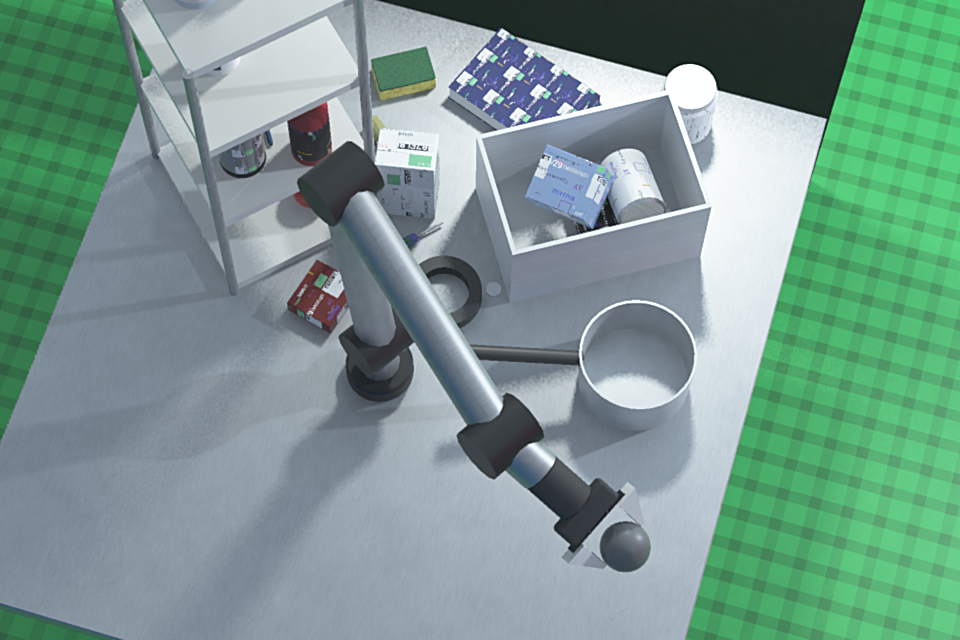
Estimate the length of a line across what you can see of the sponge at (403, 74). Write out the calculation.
Actual span: about 6.5 cm
Endpoints: (399, 53), (408, 93)
Span in pixels = sqrt((408 - 399)^2 + (93 - 53)^2) = 41 px
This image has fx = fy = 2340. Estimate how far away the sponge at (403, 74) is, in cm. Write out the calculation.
Distance = focal length * actual span / span in pixels = 2340 * 6.5 / 41 = 371.0 cm
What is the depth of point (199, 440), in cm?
343.1
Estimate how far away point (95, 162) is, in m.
4.298
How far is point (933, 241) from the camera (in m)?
4.250
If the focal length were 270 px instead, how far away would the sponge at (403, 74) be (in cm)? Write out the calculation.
Distance = focal length * actual span / span in pixels = 270 * 6.5 / 41 = 42.8 cm
